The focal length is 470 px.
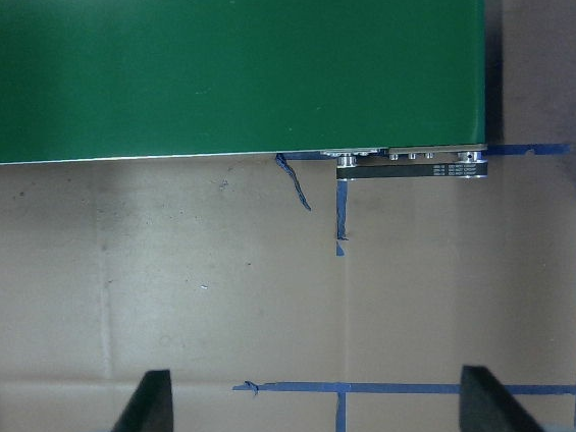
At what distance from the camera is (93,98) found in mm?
396

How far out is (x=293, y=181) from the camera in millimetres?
465

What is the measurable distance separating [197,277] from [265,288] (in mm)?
71

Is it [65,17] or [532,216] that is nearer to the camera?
[65,17]

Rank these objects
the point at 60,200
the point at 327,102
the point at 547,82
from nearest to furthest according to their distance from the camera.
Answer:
1. the point at 327,102
2. the point at 547,82
3. the point at 60,200

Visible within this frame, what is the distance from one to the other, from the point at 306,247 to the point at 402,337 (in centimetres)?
13.4

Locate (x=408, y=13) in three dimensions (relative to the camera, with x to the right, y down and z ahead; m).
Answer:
(0.096, -0.161, 0.377)

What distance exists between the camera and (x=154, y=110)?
39.4 cm

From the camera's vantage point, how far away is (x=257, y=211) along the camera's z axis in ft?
1.546

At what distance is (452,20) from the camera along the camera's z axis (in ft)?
1.234

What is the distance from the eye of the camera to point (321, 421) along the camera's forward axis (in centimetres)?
49.9

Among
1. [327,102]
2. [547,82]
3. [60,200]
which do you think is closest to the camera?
[327,102]

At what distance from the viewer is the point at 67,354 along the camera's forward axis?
0.503m

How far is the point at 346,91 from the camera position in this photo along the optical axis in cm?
38.6

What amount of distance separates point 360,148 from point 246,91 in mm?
105

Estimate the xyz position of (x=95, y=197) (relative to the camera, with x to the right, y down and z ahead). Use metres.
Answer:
(-0.196, -0.019, 0.477)

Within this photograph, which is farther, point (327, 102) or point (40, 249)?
point (40, 249)

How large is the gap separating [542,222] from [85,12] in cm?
45.6

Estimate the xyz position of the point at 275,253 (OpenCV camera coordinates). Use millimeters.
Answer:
(-12, 37, 477)

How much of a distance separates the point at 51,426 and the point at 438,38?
55.0 cm

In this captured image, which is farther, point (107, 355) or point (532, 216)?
point (107, 355)

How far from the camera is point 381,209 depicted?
18.30 inches

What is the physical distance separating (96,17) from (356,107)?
0.230 metres
